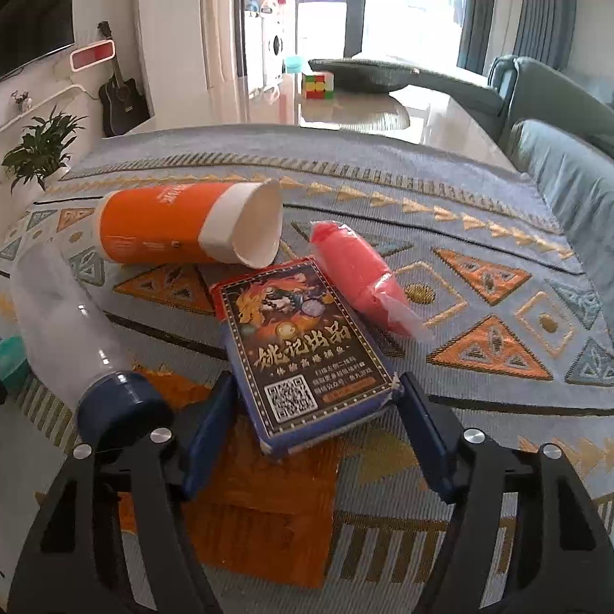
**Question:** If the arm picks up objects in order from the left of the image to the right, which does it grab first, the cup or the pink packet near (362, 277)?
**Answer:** The cup

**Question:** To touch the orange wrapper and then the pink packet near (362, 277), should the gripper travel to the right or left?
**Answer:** Right

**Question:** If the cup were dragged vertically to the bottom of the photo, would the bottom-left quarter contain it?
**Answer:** Yes

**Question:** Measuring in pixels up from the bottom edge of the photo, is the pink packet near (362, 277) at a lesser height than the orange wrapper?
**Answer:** No

